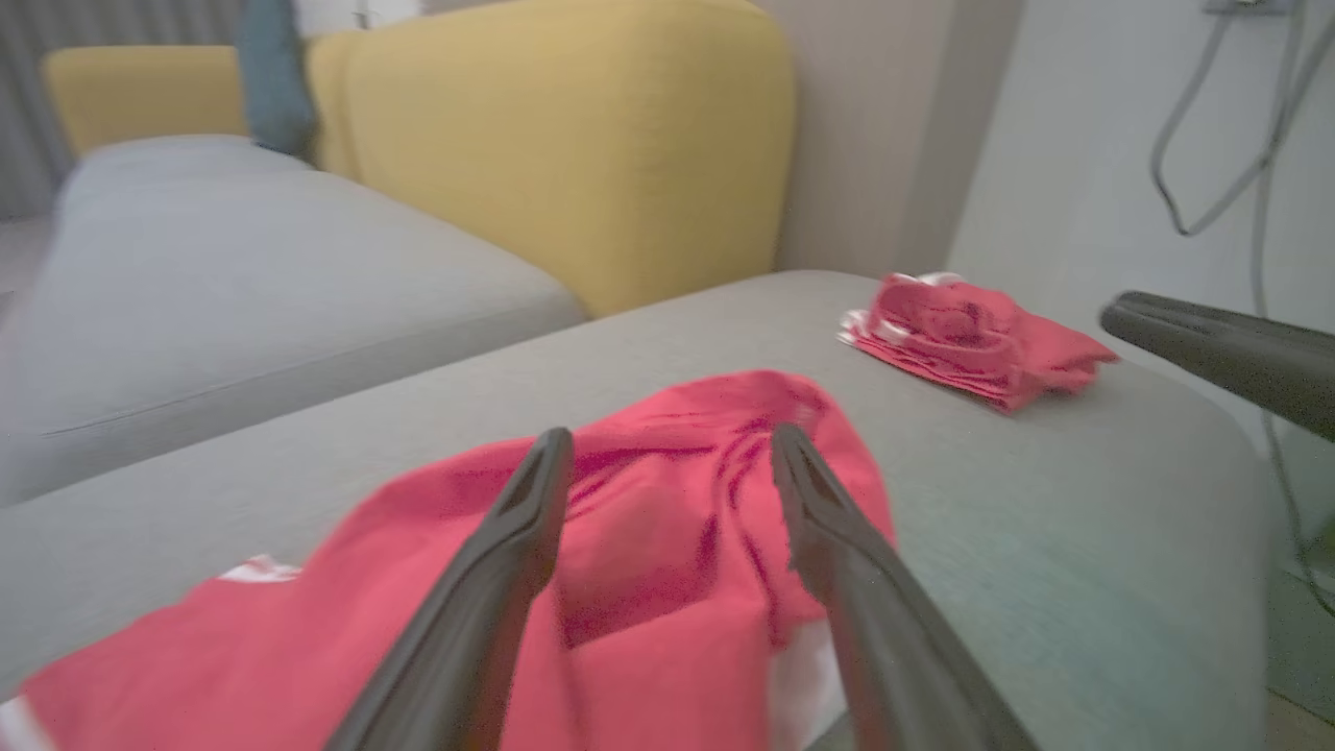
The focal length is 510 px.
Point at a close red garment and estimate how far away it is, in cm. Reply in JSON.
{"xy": [943, 326], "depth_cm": 40.4}
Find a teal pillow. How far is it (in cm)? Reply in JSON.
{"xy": [280, 107], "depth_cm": 136.7}
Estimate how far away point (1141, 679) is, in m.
0.206
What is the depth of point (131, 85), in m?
1.743
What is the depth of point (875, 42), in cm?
64.2
